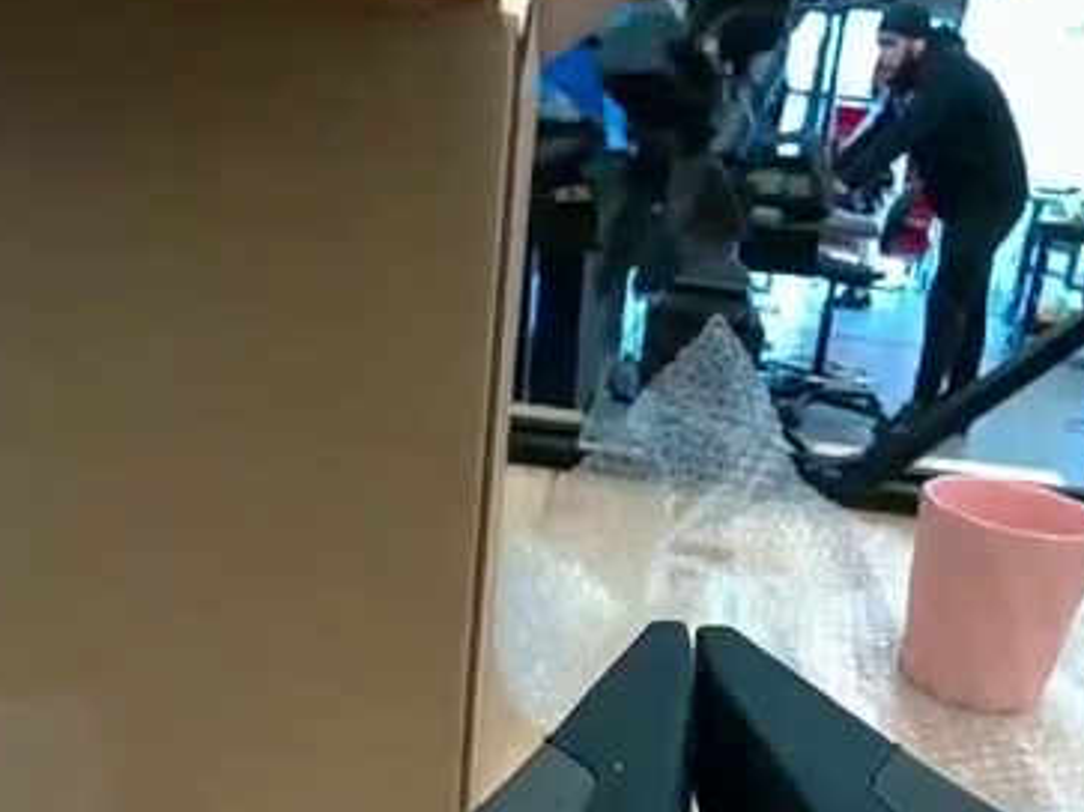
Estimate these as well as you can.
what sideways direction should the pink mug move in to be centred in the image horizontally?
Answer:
Left
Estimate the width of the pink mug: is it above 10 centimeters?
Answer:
No
